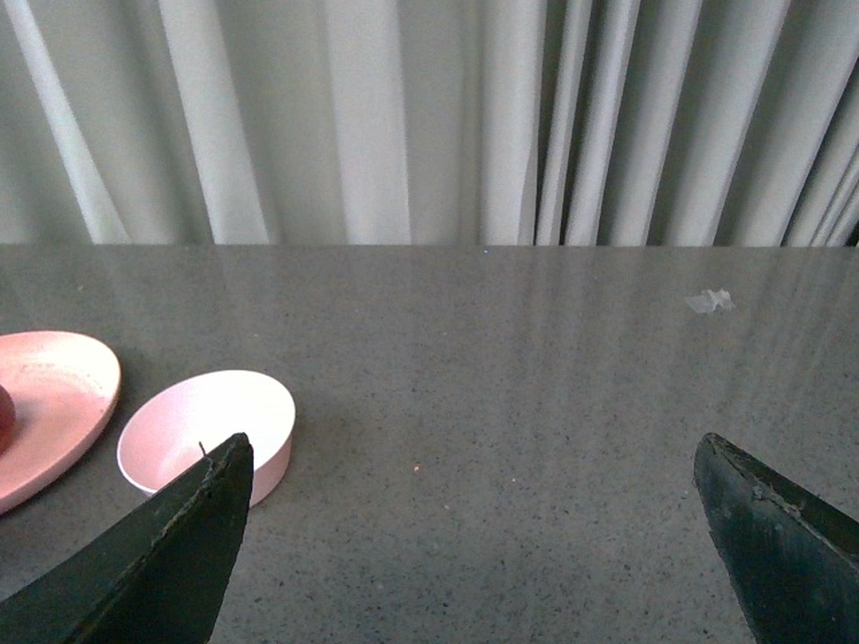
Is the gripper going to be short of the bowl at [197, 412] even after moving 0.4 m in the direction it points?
no
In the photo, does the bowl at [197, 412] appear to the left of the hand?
yes
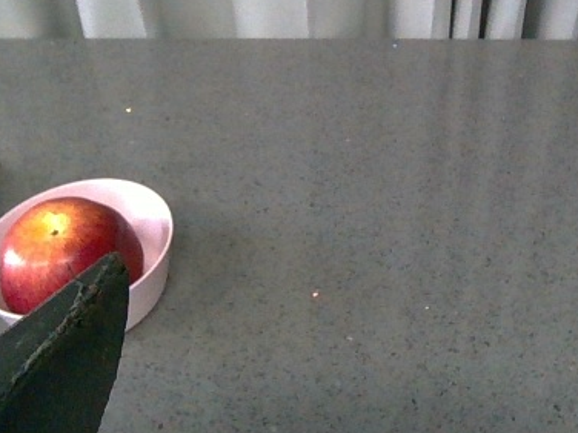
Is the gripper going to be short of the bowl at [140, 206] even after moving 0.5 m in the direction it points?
no
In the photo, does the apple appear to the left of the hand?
yes
